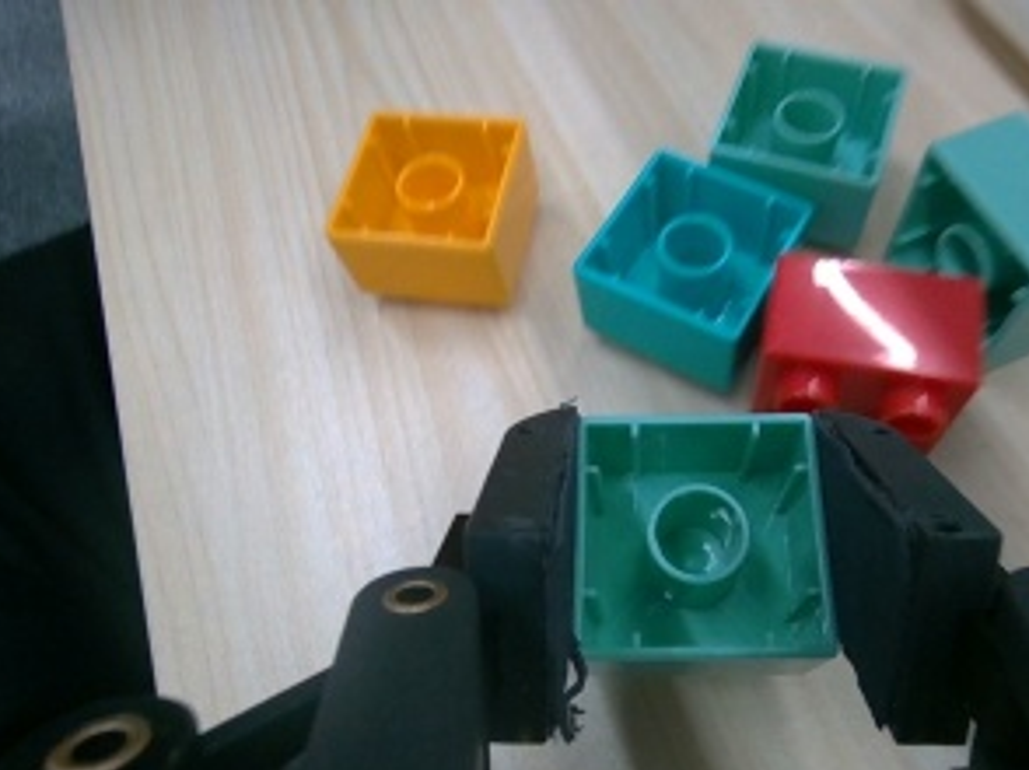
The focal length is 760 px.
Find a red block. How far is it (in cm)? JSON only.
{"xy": [873, 344], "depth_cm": 11.2}
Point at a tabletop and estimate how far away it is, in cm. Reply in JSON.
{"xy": [271, 404], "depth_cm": 14.9}
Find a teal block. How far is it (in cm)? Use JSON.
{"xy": [691, 264], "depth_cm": 14.2}
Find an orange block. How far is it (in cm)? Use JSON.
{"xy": [428, 201], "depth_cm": 14.9}
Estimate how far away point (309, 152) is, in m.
0.18
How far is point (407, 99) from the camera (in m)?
0.18
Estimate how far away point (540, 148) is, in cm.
17.5
